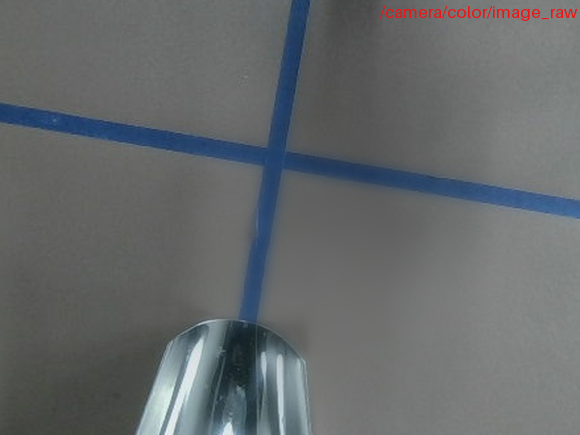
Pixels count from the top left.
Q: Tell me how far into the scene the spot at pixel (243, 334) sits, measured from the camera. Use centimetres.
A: 31.7
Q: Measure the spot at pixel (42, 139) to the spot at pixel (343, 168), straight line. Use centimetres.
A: 16.1
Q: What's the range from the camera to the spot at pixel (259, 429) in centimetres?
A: 30.5
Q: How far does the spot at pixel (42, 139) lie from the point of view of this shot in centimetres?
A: 32.5
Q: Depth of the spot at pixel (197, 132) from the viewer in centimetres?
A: 33.0
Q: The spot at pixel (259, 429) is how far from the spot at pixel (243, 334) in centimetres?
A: 4.8
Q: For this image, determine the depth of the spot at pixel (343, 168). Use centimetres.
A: 33.4
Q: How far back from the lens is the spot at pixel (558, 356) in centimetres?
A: 33.3
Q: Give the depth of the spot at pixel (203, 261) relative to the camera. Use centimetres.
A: 32.5
